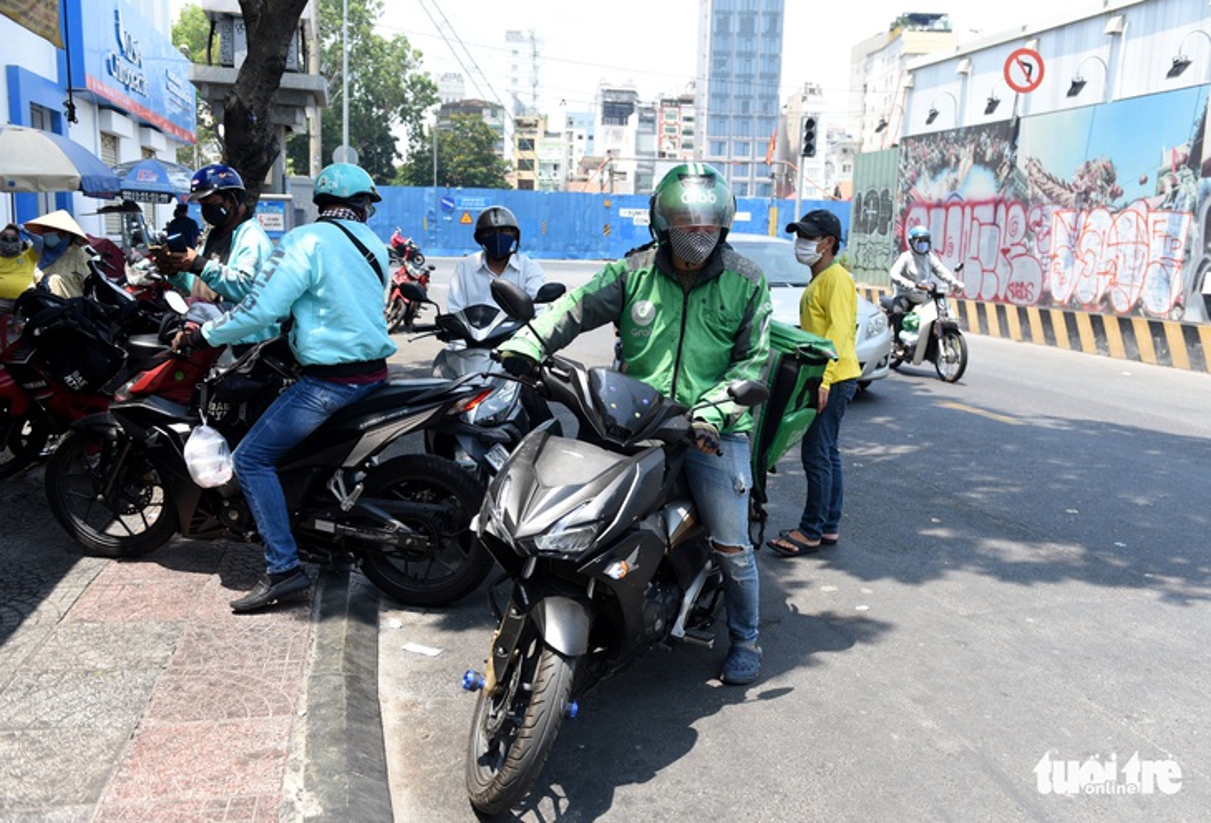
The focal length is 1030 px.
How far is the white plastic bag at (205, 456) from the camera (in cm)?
464.8
